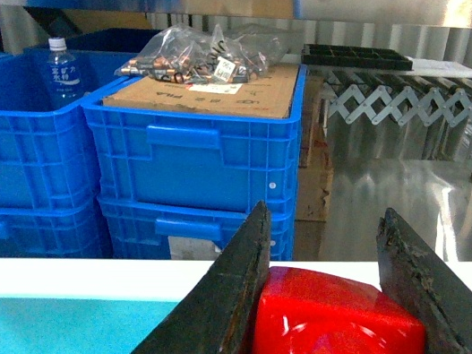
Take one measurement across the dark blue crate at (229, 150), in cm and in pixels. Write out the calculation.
Actual size: about 31.0 cm
Opposite edges: (101, 170), (299, 140)
Apparent size = sqrt((299 - 101)^2 + (170 - 140)^2) = 200 px
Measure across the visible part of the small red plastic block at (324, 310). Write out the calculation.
Actual size: about 3.0 cm
Opposite edges: (258, 310), (404, 310)
Apparent size = 404 - 258 = 146 px
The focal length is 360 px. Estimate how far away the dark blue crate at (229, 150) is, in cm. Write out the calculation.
Distance from the camera = focal length * actual size / apparent size = 360 * 31.0 / 200 = 55.8 cm
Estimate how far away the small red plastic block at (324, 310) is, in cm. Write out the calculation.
Distance from the camera = focal length * actual size / apparent size = 360 * 3.0 / 146 = 7.4 cm
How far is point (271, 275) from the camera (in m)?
0.084
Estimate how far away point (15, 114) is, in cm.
47.7
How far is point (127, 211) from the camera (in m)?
0.578
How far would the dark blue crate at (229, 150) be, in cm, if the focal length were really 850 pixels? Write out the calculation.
Distance from the camera = focal length * actual size / apparent size = 850 * 31.0 / 200 = 131.8 cm
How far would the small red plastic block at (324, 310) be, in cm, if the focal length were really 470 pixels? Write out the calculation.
Distance from the camera = focal length * actual size / apparent size = 470 * 3.0 / 146 = 9.7 cm
